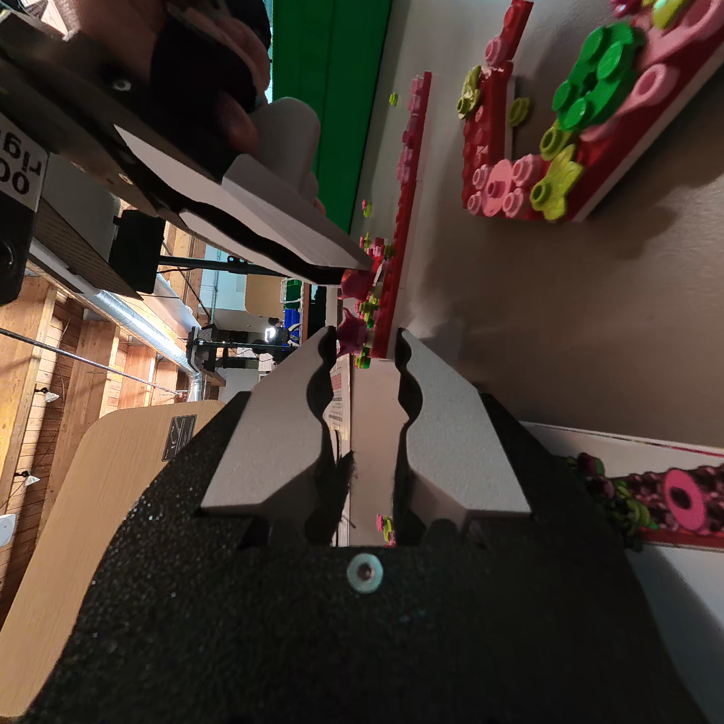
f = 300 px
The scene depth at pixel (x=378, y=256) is nineteen centimetres.
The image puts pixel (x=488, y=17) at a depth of thirteen centimetres.
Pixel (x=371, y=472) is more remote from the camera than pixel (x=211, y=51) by fifteen centimetres.
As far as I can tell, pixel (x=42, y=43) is nine centimetres from the camera.
